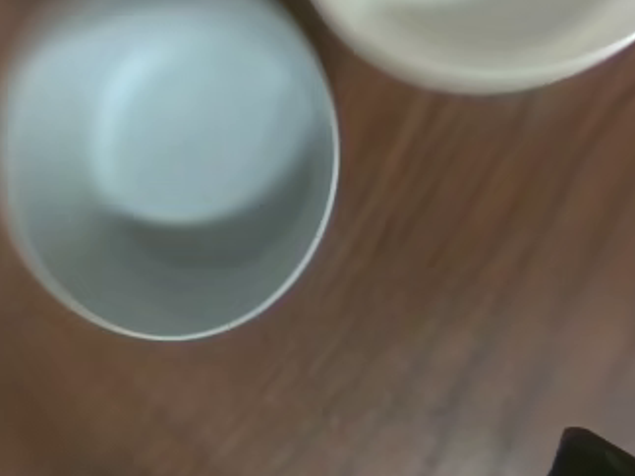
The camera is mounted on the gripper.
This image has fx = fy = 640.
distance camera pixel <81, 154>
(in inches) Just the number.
9.8
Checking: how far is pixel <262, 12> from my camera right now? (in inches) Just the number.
9.2
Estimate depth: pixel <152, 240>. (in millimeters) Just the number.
252
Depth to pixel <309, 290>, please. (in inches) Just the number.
9.5
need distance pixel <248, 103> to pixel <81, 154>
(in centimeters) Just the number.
7.2
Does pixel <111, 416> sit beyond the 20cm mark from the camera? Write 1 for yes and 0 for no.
1
